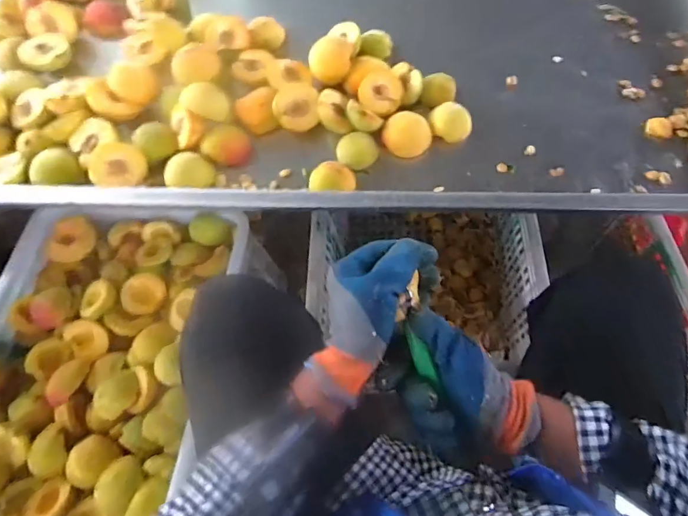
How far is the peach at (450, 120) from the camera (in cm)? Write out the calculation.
Opposite edges: (429, 121), (472, 121)
Real span ≈ 6.1 cm
Apparent span = 472 - 429 = 43 px
Focal length ≈ 430 px
Depth = focal length · real span / apparent span = 430 · 6.1 / 43 = 61.0 cm
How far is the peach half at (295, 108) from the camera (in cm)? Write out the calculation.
Opposite edges: (295, 83), (295, 133)
Real span ≈ 6.9 cm
Apparent span = 133 - 83 = 50 px
Depth = focal length · real span / apparent span = 430 · 6.9 / 50 = 59.3 cm
